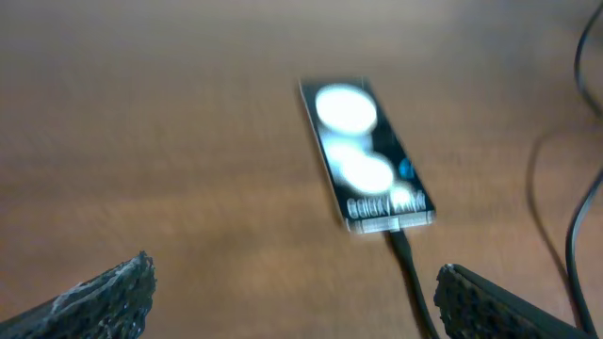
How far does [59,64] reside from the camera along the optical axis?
28.6cm

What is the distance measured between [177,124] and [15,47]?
0.647ft

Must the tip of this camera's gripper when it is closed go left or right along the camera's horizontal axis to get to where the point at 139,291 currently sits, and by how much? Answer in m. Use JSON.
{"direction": "left", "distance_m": 0.046}

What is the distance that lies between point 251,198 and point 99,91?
176mm

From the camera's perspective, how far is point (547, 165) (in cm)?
27.0

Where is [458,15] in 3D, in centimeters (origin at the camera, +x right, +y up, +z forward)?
(24.0, 23.8, 46.5)

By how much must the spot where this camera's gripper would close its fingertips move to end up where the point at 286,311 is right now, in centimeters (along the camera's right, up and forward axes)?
(-0.7, -4.5, 7.4)

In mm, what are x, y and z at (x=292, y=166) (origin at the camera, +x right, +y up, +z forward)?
(-7, 3, 237)

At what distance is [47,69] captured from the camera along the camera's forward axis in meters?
0.279

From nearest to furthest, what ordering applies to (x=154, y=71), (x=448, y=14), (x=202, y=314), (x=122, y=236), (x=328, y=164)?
(x=202, y=314)
(x=122, y=236)
(x=328, y=164)
(x=154, y=71)
(x=448, y=14)

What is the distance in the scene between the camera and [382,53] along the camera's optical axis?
364 millimetres

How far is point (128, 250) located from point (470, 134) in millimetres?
294

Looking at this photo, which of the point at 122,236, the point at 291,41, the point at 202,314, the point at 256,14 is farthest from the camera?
the point at 256,14

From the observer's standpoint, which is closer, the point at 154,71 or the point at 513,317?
the point at 513,317

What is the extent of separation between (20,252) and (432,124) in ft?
1.053

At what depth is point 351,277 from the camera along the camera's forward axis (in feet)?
0.610

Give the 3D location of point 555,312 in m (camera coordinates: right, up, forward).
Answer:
(0.155, -0.087, 0.186)

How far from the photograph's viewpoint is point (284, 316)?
0.168 meters

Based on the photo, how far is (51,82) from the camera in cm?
26.8

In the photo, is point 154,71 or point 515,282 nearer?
point 515,282

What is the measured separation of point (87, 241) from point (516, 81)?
44.7 centimetres

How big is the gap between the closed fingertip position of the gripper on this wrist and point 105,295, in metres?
0.052

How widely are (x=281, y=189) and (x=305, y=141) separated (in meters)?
0.054

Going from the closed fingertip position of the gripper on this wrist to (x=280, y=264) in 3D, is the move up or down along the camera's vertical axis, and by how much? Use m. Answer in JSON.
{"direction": "down", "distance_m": 0.023}

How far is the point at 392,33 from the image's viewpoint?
1.316 ft

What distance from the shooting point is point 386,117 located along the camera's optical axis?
0.279 meters

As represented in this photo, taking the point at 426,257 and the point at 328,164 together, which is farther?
the point at 328,164
